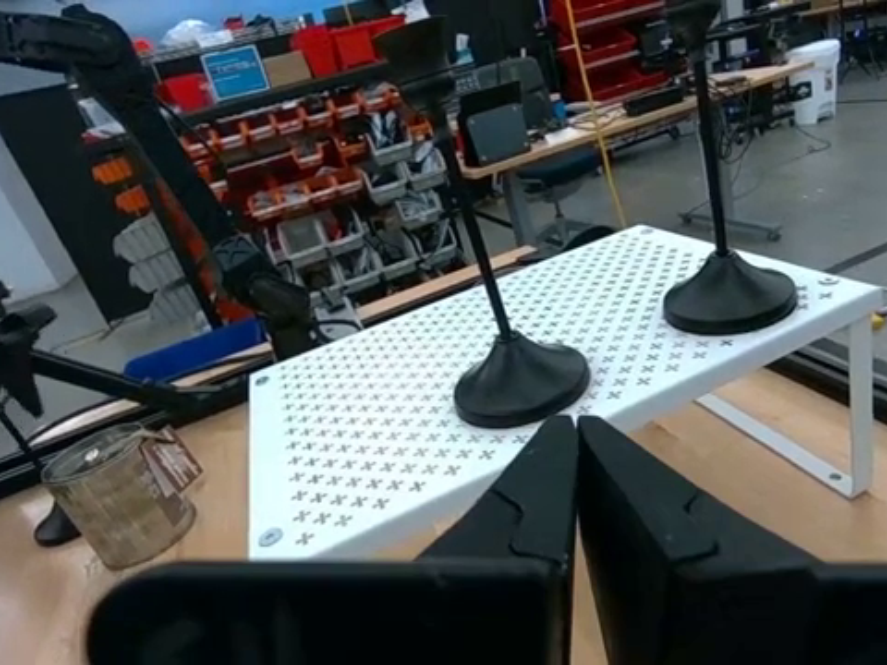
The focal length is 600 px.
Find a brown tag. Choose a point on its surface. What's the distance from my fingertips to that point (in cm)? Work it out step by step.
Where the fingertips would meet: pixel (568, 437), depth ≈ 10.9 cm
Brown tag: pixel (172, 464), depth ≈ 49.1 cm
Forward = object depth - fingertip depth = 49.1 - 10.9 = 38.2 cm
Right of the fingertips ≈ -28.9 cm
Down from the fingertips ≈ 8.8 cm
Total distance = √(forward² + right² + down²) = √(38.2² + (-28.9)² + 8.8²) = 48.7 cm
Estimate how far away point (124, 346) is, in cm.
340.0
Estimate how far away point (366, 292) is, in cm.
238.1
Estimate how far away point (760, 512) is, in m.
0.369
